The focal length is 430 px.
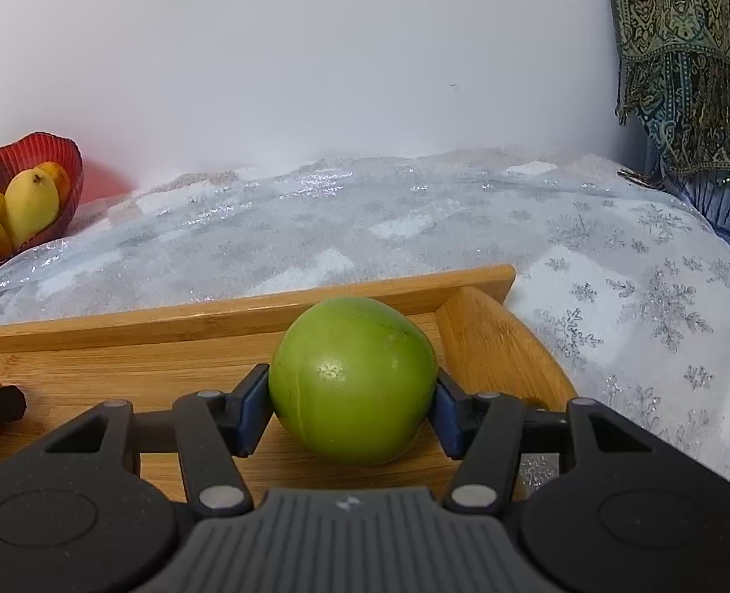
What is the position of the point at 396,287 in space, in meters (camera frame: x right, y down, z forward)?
(0.015, -0.004, 0.208)

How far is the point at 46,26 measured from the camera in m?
0.37

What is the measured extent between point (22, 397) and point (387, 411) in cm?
19.6

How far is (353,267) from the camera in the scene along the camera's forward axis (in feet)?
0.90

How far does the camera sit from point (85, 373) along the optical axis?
200 millimetres

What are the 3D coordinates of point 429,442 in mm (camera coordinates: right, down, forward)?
(25, 56, 157)

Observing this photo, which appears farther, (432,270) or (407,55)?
(407,55)

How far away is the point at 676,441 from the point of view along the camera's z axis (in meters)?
0.14

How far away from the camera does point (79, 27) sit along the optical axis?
38.6cm

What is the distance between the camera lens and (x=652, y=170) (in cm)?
46.4

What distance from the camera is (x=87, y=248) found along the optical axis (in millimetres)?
333

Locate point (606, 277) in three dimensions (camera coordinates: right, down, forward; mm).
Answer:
(150, -9, 237)

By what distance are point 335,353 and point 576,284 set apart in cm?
18.3

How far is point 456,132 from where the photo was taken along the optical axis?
509 millimetres

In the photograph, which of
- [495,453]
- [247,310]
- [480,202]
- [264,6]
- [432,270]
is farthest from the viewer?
[264,6]

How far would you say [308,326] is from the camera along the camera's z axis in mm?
120

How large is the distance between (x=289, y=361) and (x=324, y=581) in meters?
0.08

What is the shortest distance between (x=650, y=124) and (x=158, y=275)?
1.578 ft

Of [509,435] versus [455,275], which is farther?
[455,275]

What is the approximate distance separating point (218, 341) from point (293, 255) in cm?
10.1

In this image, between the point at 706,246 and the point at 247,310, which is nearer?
the point at 247,310

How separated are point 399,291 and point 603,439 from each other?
0.443 feet

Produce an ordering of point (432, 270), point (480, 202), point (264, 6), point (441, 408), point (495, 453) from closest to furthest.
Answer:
point (495, 453) < point (441, 408) < point (432, 270) < point (480, 202) < point (264, 6)
